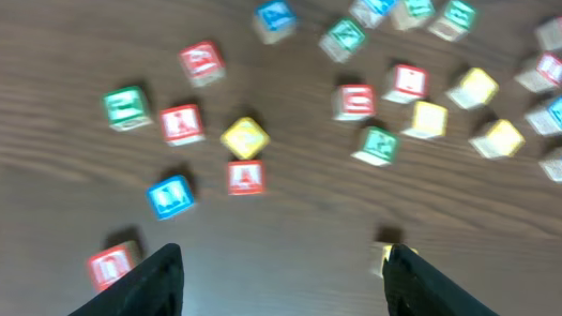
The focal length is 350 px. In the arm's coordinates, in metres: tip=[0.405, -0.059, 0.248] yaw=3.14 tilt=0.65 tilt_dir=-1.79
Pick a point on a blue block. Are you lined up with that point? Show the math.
Blue block: pixel (170, 197)
Going straight down, the gripper lands at: (238, 220)
Offset right in the image ≈ -0.061 m
Offset up in the image ≈ 0.021 m
Image right, in the arm's axes = (cos(yaw), sin(yaw)) = (cos(3.14), sin(3.14)) = (-1.000, 0.002)
Image up, in the arm's axes = (-sin(yaw), cos(yaw)) = (-0.002, -1.000)
Move = offset right × image right + offset up × image up = -0.061 × (-1.000, 0.002) + 0.021 × (-0.002, -1.000) = (0.061, -0.021) m
Goal = tip + move = (0.405, -0.059) + (0.061, -0.021) = (0.466, -0.080) m
Length of the move = √(0.061² + (-0.021)²) = 0.065 m
Lined up (within 0.02 m)? 0.065 ≥ 0.02, so no
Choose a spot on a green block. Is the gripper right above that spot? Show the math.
Green block: pixel (458, 12)
Going straight down, the gripper lands at: (238, 220)
Offset right in the image ≈ 0.234 m
Offset up in the image ≈ 0.224 m
Image right, in the arm's axes = (cos(yaw), sin(yaw)) = (cos(3.14), sin(3.14)) = (-1.000, 0.002)
Image up, in the arm's axes = (-sin(yaw), cos(yaw)) = (-0.002, -1.000)
Move = offset right × image right + offset up × image up = 0.234 × (-1.000, 0.002) + 0.224 × (-0.002, -1.000) = (-0.234, -0.224) m
Goal = tip + move = (0.405, -0.059) + (-0.234, -0.224) = (0.171, -0.283) m
Length of the move = √((-0.234)² + (-0.224)²) = 0.324 m
Lined up (within 0.02 m)? 0.324 ≥ 0.02, so no
